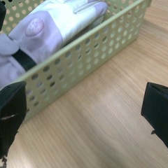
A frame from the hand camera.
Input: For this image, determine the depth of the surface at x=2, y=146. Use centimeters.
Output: Around 6.3 cm.
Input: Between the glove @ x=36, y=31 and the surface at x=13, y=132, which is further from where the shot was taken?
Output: The glove @ x=36, y=31.
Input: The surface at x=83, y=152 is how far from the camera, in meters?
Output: Around 0.177 m.
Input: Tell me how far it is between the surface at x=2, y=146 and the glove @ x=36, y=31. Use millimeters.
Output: Around 157 mm.
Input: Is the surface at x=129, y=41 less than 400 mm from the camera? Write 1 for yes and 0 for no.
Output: 1
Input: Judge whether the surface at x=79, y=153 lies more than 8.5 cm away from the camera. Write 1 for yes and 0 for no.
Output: 1
